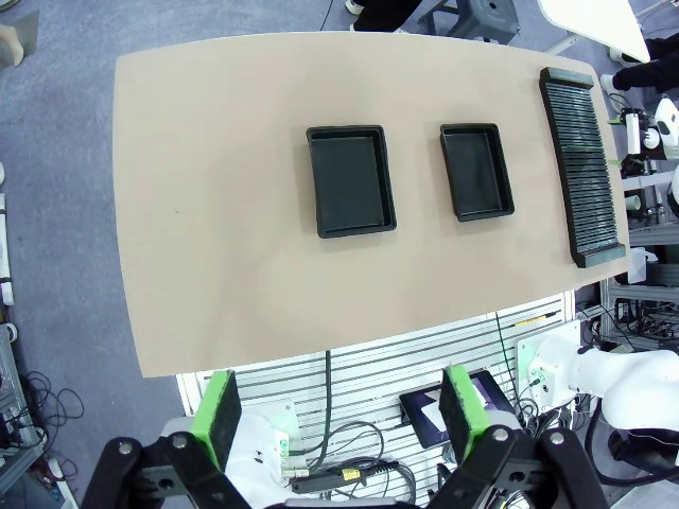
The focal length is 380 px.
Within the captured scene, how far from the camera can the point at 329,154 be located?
65.7 centimetres

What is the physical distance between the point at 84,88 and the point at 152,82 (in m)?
1.130

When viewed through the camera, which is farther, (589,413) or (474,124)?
(589,413)

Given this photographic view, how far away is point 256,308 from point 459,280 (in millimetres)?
387

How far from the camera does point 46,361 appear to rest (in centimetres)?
128.7

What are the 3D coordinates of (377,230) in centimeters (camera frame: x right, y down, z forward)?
(6.4, -4.8, 65.1)

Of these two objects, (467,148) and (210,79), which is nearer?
(210,79)

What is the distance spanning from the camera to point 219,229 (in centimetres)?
61.8

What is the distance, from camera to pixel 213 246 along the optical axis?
2.025 ft

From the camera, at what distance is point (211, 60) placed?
60.7cm

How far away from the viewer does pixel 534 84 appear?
76.5 centimetres

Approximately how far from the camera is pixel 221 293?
621 millimetres

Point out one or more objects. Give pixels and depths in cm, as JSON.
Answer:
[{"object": "rack", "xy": [580, 165], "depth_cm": 77.2}]

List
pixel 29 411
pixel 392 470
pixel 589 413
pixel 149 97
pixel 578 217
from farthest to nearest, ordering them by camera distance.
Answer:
pixel 589 413 > pixel 29 411 > pixel 392 470 > pixel 578 217 > pixel 149 97

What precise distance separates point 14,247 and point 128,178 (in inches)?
49.58

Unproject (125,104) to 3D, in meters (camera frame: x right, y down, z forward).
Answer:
(-0.386, -0.278, 0.573)

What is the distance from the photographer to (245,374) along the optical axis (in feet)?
2.493

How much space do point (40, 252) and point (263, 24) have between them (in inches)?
55.12
